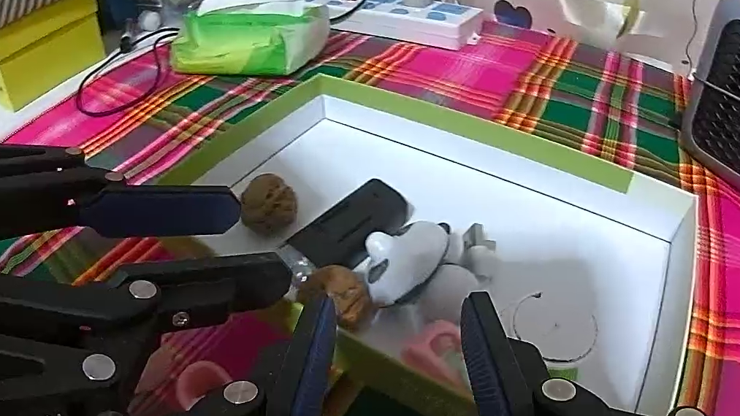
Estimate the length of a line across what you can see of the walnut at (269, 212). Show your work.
Real span ≈ 3.0 cm
Endpoints: (269, 174), (269, 235)
Apparent span = 235 - 174 = 61 px
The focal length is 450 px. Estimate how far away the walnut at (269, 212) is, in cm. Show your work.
Depth = focal length × real span / apparent span = 450 × 3.0 / 61 = 22.1 cm
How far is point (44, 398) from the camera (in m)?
0.06
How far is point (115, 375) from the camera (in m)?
0.07
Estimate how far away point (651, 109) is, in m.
0.34
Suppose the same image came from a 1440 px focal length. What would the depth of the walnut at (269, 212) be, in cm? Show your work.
Depth = focal length × real span / apparent span = 1440 × 3.0 / 61 = 70.8 cm
